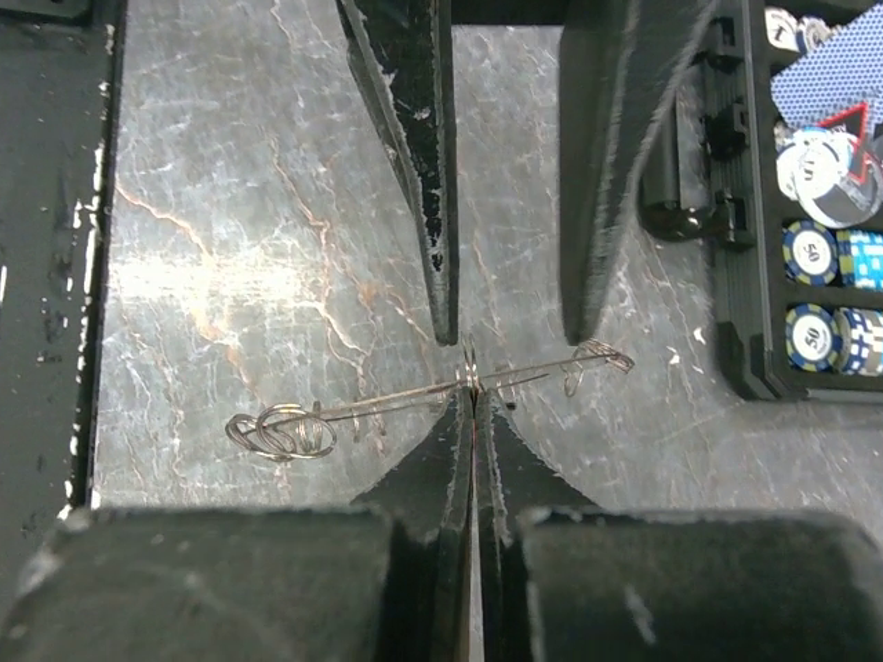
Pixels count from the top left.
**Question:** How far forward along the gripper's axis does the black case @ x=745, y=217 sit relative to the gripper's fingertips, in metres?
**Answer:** The black case @ x=745, y=217 is 0.192 metres ahead.

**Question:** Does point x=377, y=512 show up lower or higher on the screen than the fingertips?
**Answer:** Point x=377, y=512 is lower in the photo.

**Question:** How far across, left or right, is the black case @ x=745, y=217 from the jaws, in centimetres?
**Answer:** 15.7 centimetres to the right to line up with the black case @ x=745, y=217.

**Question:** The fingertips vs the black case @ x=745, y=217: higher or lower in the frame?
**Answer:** In the frame, the fingertips appear lower than the black case @ x=745, y=217.

